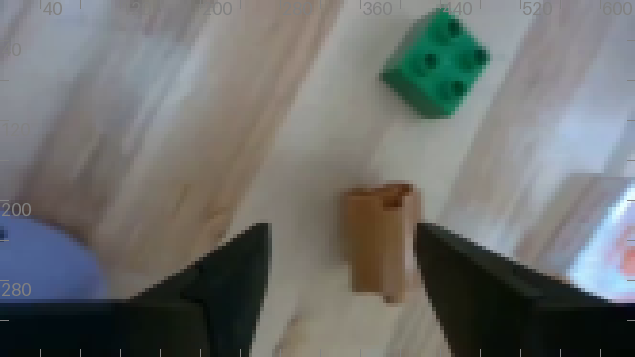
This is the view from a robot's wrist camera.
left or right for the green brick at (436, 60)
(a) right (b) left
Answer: a
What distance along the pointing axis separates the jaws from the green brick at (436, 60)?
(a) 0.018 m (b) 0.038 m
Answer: b
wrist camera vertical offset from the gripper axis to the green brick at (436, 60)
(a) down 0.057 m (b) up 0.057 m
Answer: b
